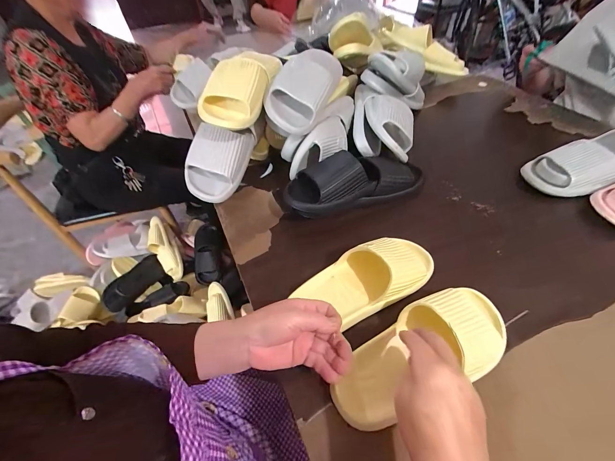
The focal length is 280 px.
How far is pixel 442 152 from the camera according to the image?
1.022 m

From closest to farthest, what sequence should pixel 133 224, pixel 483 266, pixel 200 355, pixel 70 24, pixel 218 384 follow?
pixel 200 355, pixel 483 266, pixel 218 384, pixel 70 24, pixel 133 224

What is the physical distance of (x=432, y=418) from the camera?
8.41 inches

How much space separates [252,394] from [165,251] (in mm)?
868

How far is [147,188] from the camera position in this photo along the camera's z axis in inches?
41.64

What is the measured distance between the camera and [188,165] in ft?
1.695

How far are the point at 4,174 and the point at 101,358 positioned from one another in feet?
3.526

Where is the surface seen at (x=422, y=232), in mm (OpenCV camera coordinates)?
(217, 4, 519)

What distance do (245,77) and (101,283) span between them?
1034 millimetres

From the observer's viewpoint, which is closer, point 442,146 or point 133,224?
point 442,146

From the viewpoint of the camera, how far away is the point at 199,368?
0.301 meters

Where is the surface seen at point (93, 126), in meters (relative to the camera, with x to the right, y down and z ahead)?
(-0.659, -0.322, 0.850)

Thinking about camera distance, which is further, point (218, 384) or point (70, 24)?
point (70, 24)

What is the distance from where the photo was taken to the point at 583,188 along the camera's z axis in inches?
20.94

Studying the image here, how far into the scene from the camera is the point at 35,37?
2.452ft

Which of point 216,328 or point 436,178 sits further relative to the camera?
point 436,178

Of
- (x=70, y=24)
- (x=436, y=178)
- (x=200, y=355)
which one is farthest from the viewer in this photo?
(x=70, y=24)

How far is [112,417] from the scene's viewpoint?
0.725 ft

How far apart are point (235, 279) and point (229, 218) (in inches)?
23.14

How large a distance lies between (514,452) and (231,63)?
0.702m

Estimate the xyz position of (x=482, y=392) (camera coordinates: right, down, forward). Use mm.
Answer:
(205, 190, 323)

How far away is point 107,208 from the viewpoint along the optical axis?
1.097 metres

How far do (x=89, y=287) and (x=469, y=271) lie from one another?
1.308 metres
